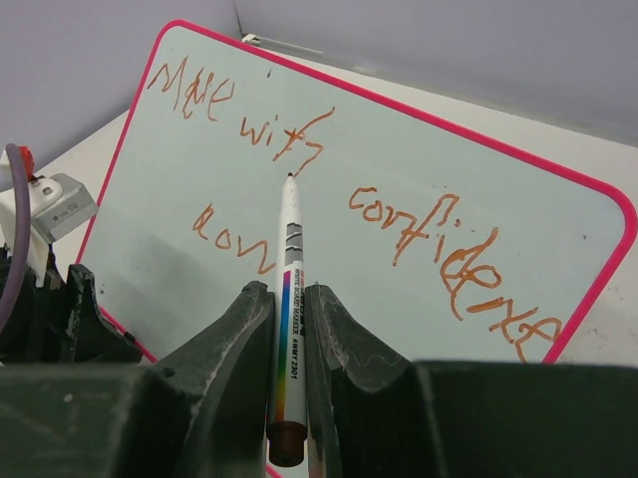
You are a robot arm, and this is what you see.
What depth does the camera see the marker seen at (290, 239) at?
I'd estimate 16.3 centimeters.
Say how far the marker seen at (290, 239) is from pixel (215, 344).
Roughly 8.0 centimeters.
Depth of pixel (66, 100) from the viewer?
It's about 69.5 centimeters away.
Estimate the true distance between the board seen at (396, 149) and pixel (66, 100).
It comes to 63.9 centimeters.
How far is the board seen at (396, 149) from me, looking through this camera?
About 30.3 centimeters from the camera.
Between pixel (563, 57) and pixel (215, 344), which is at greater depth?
It would be pixel (563, 57).
